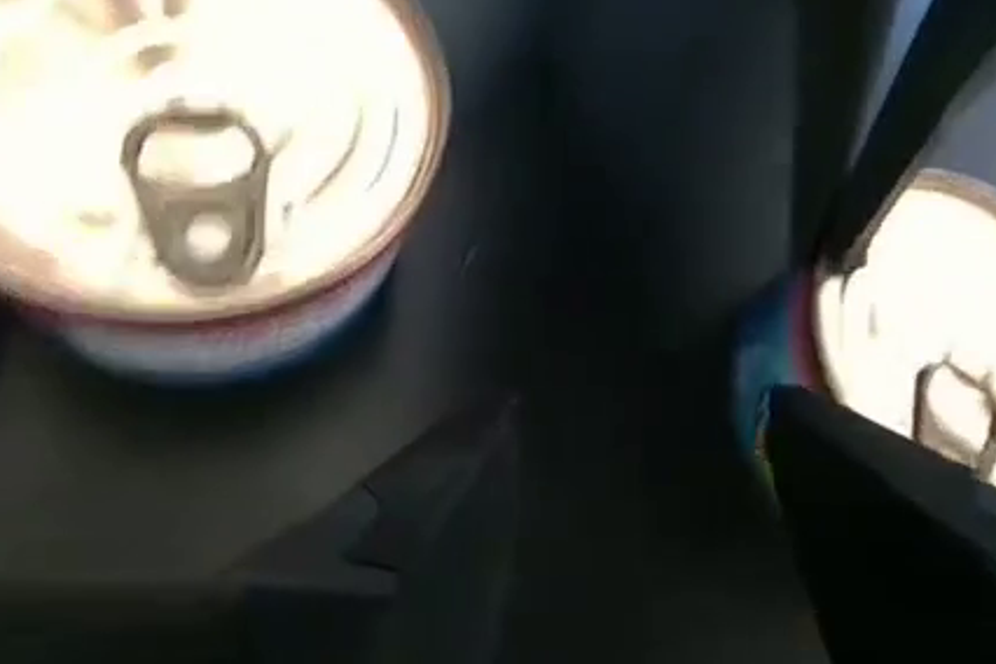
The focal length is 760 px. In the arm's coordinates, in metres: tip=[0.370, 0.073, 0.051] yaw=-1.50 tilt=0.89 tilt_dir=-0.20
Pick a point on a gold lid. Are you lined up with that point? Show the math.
Gold lid: at (978, 347)
Where the gripper would land if lowered straight down: (538, 501)
Offset right in the picture: about 0.084 m
Offset up in the picture: about 0.029 m
Picture right, in the arm's axes = (cos(yaw), sin(yaw)) = (cos(-1.50), sin(-1.50)) = (0.071, -0.997)
Picture up, in the arm's axes = (-sin(yaw), cos(yaw)) = (0.997, 0.071)
Move = offset right * picture right + offset up * picture up = 0.084 * (0.071, -0.997) + 0.029 * (0.997, 0.071) = (0.035, -0.082) m
New position = tip + move = (0.370, 0.073) + (0.035, -0.082) = (0.405, -0.009) m
Distance to move = sqrt(0.035^2 + (-0.082)^2) = 0.089 m
Lined up (within 0.02 m)? 0.089 >= 0.02, so no
